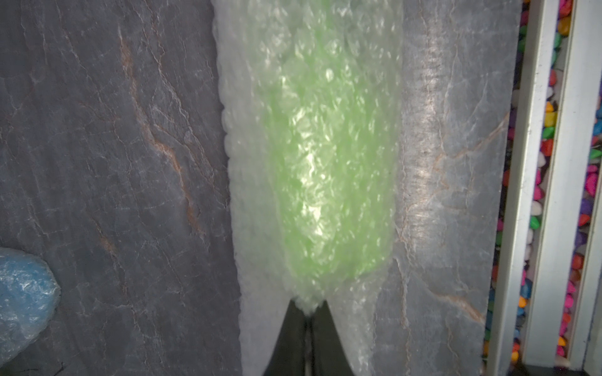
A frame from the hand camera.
Prompt: Pixel [384, 356] to pixel [93, 140], how far? Measure in millimetres. Just the number.
Response: 318

Prompt: depth of pixel [131, 338]
Measure in millimetres. Just the number.
Response: 220

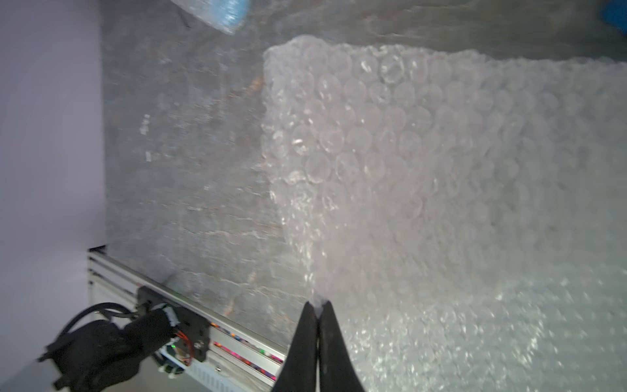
Prompt: Pixel [132, 225] to pixel [230, 196], how far? Measure in millimetres. Just the number.
Response: 276

Prompt: depth of pixel [450, 36]
Measure in millimetres. Just the number.
Response: 208

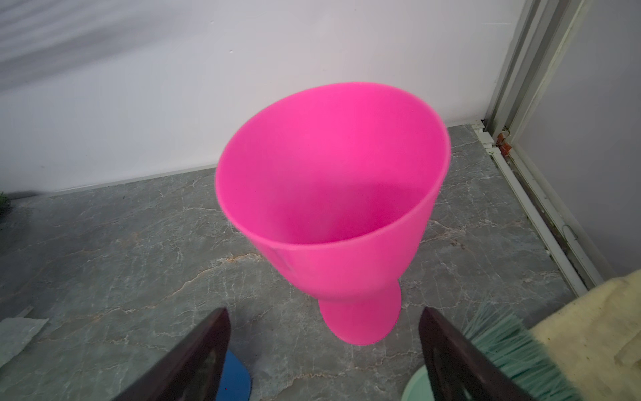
Prompt: The beige glove near [589, 330] to the teal brush near [513, 347], how far? Measure in millimetres. Just the number.
Response: 55

Prompt: depth of the beige glove near [589, 330]
Measure in millimetres. Just the number.
Response: 154

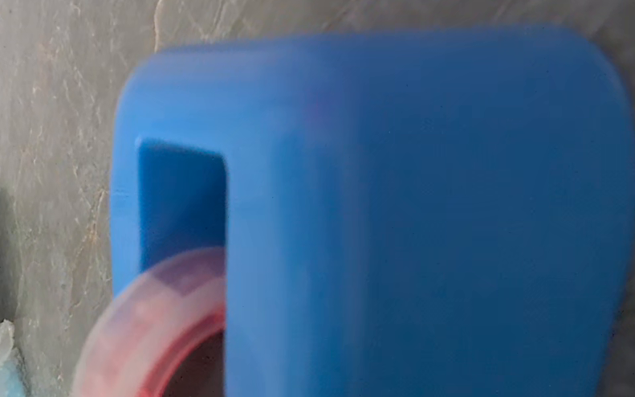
Prompt: Pixel [152, 153] to pixel [196, 207], how far? Measure in millimetres. Just the number.
Response: 9

Prompt: depth of pixel [608, 47]
Measure in millimetres. Just the number.
Response: 77

